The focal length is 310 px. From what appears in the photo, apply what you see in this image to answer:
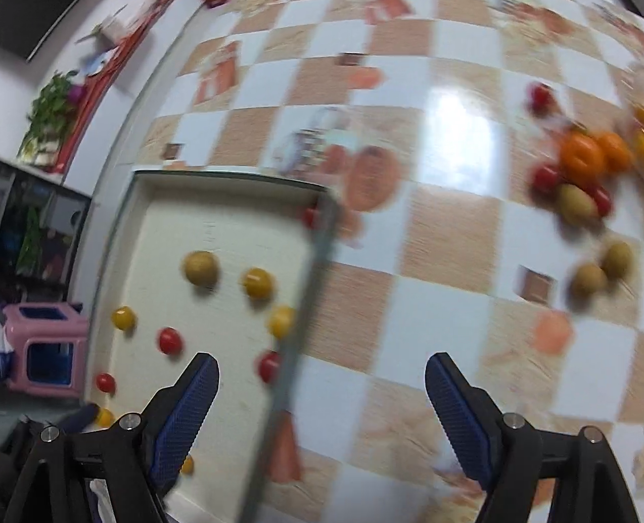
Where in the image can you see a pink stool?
(45, 345)

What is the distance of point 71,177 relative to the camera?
3.441 feet

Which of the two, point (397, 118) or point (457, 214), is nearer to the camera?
point (457, 214)

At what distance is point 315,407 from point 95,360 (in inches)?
9.06

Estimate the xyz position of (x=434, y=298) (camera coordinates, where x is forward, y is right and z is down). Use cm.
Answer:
(18.2, 7.0, 2.2)

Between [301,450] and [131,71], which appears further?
[131,71]

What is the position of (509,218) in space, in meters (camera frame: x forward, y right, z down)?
(0.176, 0.123, -0.029)

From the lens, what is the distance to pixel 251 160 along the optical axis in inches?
9.89

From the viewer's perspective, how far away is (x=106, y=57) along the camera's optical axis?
1068 millimetres

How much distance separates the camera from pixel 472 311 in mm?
173

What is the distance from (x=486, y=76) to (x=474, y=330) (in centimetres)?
20.5

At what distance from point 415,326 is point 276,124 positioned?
0.200m

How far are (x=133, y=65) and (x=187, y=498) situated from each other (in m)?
1.742

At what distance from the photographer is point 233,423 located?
0.667 feet

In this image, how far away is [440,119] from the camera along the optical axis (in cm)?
20.5

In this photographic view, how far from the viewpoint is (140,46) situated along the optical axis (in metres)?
1.111

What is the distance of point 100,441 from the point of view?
0.187 ft

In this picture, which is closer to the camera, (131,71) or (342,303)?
(342,303)
